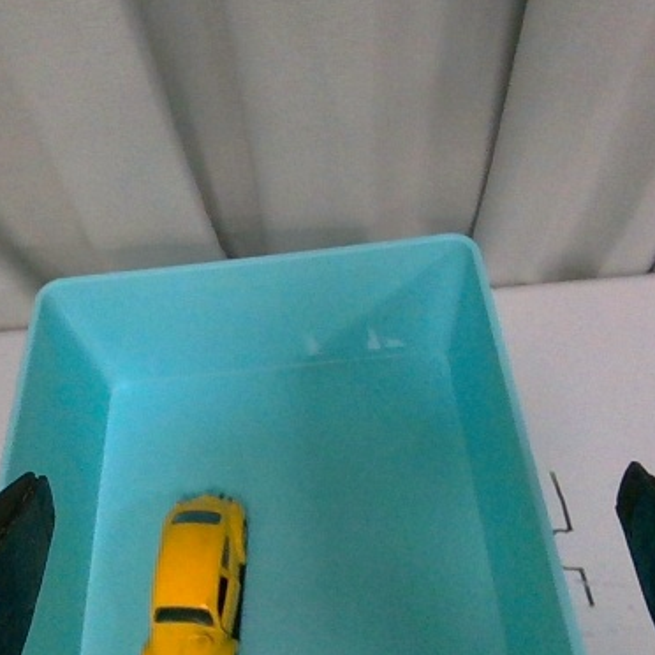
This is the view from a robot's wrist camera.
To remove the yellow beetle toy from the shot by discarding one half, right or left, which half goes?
Left

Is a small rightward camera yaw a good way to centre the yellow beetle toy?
No

